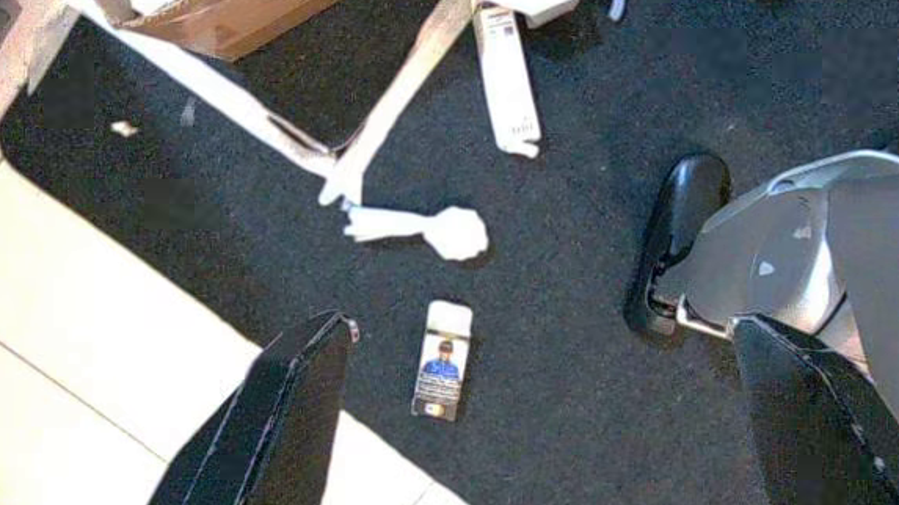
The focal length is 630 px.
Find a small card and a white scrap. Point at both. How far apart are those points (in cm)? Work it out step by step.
Small card: at (444, 363), depth ≈ 64.9 cm
White scrap: at (419, 228), depth ≈ 63.1 cm
Gap in the image plane ≈ 14.1 cm
Depth gap = 64.9 - 63.1 = 1.8 cm
Total distance = sqrt(gap in the image plane^2 + depth gap^2) = sqrt(14.1^2 + 1.8^2) = 14.2 cm
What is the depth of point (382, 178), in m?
0.641
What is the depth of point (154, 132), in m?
0.638
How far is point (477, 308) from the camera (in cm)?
66.2
